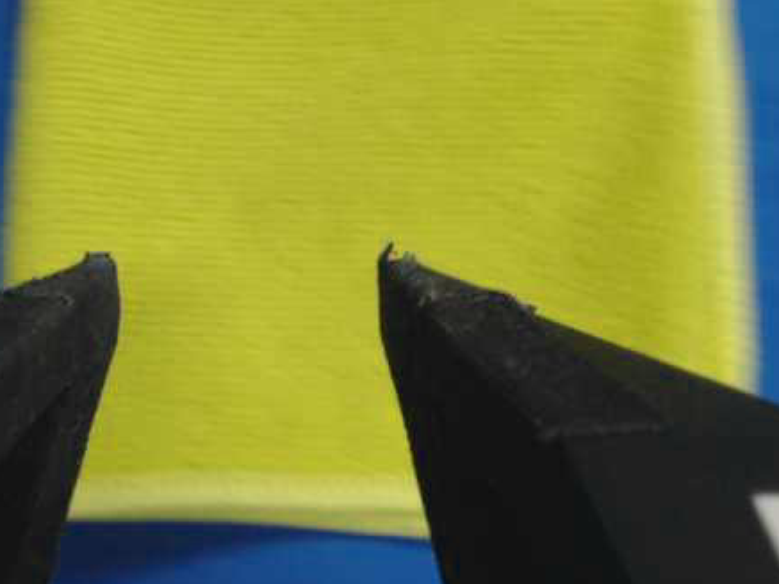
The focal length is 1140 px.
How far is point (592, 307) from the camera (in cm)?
21.4
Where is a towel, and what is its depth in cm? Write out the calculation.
Position in the image: (385, 91)
Edges: (8, 179), (744, 179)
Size in pixels = 744 - 8 = 736 px
True size: about 14.5 cm
Distance = focal length * true size / size in pixels = 1140 * 14.5 / 736 = 22.5 cm
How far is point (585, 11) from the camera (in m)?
0.226
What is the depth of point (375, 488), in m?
0.206
